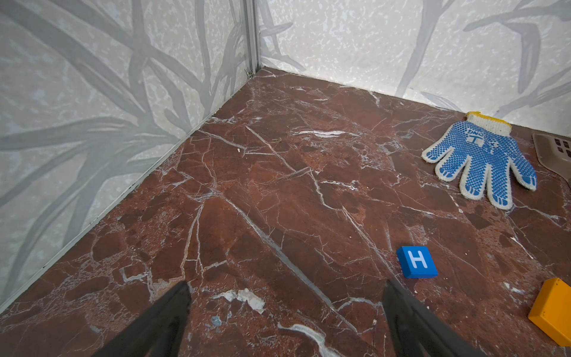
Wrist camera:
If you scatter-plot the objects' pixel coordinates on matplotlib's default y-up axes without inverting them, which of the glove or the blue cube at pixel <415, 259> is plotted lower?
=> The glove
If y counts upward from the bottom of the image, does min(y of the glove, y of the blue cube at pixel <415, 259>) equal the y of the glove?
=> No
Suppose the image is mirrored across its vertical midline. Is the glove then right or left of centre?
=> Left
